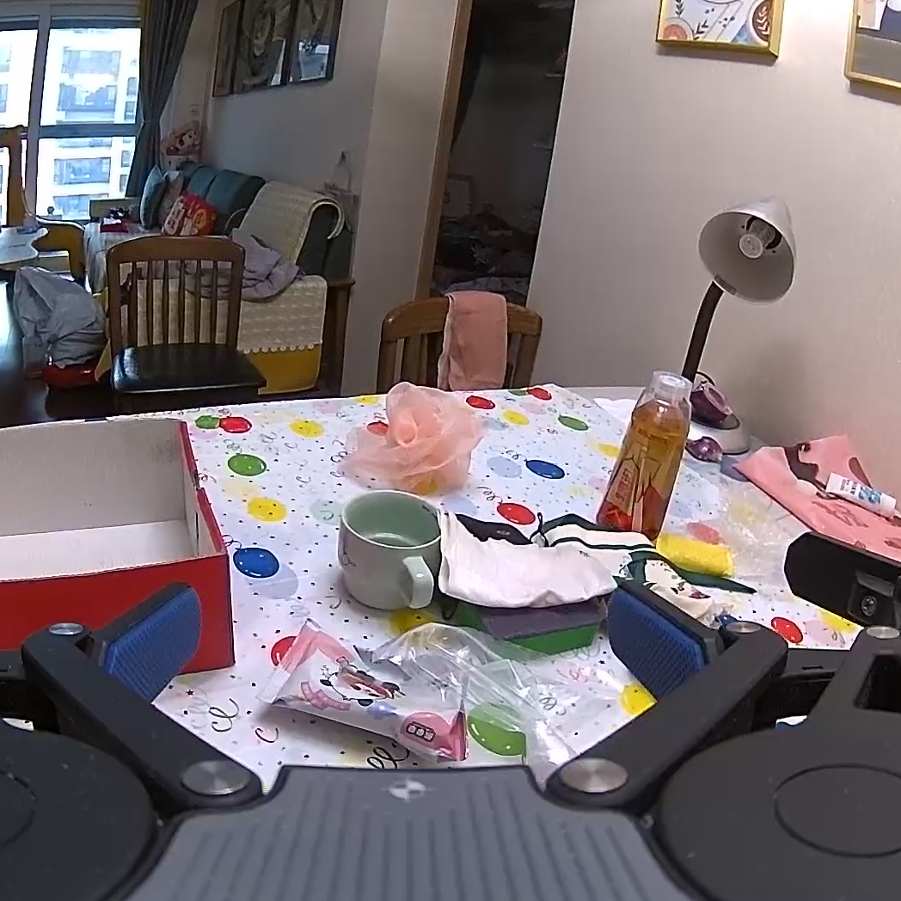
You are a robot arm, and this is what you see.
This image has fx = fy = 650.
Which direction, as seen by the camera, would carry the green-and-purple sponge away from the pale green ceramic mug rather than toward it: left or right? Right
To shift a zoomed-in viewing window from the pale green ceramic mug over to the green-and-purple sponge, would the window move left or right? Right
